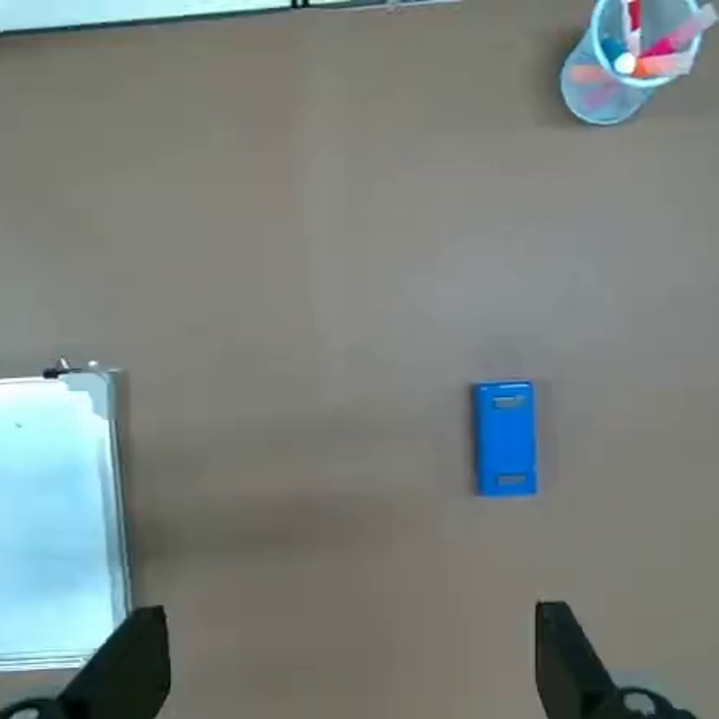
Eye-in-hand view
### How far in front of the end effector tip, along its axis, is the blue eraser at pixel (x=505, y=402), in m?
Approximately 0.426 m.

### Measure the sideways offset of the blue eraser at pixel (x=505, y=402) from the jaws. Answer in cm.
11.3 cm to the right or so.

